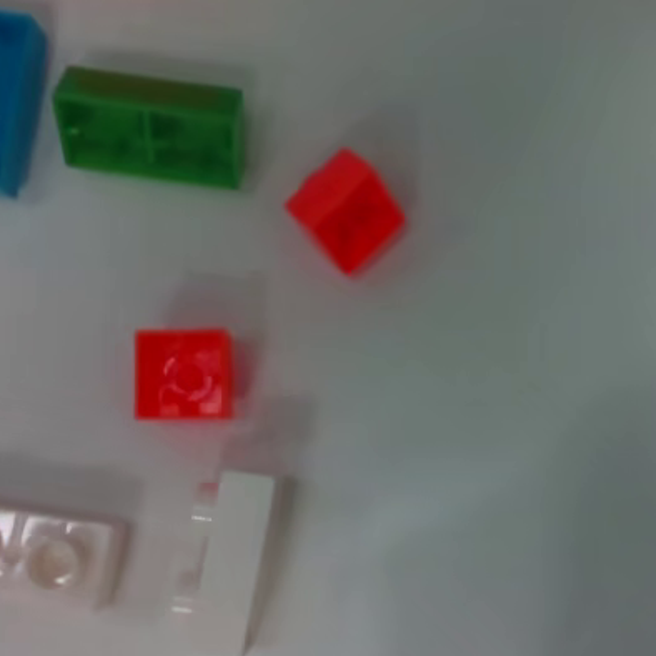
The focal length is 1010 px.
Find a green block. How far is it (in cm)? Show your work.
Pixel: (159, 129)
Endpoints: (56, 114), (242, 140)
Size in pixels = √((242 - 56)² + (140 - 114)²) = 188 px
Real size ≈ 3.2 cm
Distance from the camera = focal length × real size / size in pixels = 1010 × 3.2 / 188 = 17.2 cm
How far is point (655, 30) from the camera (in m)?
0.198
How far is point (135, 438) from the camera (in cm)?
18.4
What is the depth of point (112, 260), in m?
0.188
